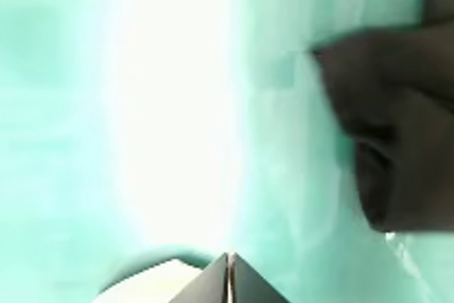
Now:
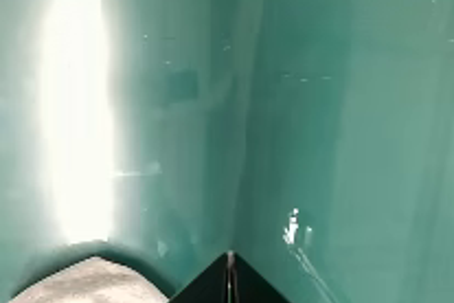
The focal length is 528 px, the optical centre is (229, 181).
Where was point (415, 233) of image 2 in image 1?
out of view
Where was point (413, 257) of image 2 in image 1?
out of view
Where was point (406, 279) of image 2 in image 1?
out of view
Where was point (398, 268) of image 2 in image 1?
out of view
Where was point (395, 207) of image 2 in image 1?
out of view
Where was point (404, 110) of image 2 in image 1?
out of view
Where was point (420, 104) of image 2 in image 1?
out of view
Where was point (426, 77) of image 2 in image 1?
out of view
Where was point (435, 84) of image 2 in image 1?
out of view
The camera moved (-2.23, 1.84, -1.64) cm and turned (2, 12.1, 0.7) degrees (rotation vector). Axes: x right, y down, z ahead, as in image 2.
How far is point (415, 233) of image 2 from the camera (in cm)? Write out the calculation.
In image 1: out of view, so can't triangulate
Depth by eye ~ 46.3 cm
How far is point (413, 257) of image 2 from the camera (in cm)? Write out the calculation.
In image 1: out of view, so can't triangulate
Depth by eye ~ 47.1 cm
